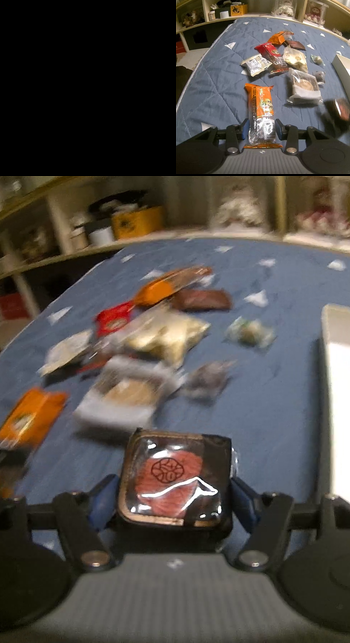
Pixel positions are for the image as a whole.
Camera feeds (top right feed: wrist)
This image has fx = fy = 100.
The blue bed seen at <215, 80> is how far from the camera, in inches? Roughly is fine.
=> around 8 inches
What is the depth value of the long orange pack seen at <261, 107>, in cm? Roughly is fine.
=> around 15 centimeters
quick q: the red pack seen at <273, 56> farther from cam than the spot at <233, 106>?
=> yep
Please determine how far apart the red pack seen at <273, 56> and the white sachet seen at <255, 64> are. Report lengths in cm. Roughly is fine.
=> around 6 centimeters
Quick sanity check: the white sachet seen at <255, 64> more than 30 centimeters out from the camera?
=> nope
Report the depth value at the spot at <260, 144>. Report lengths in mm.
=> around 118 millimeters
